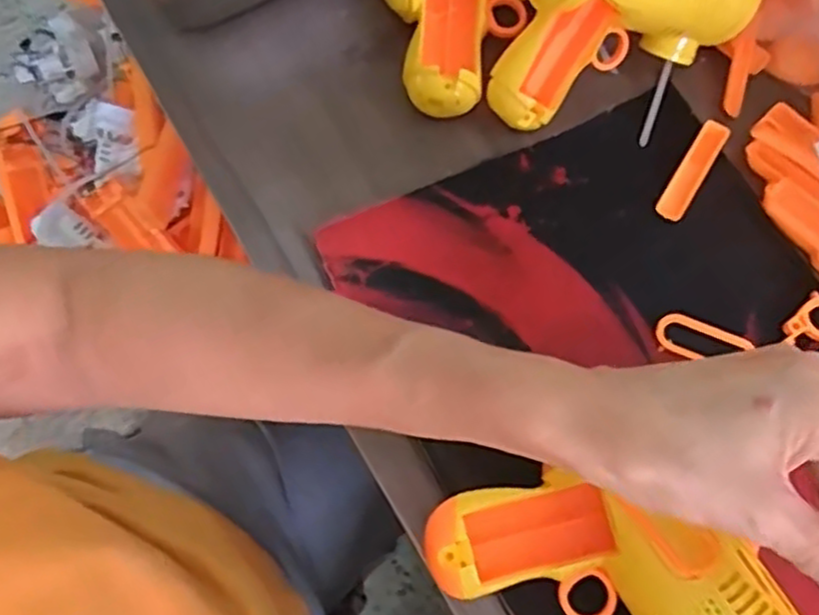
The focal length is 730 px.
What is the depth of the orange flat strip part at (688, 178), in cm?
40.5
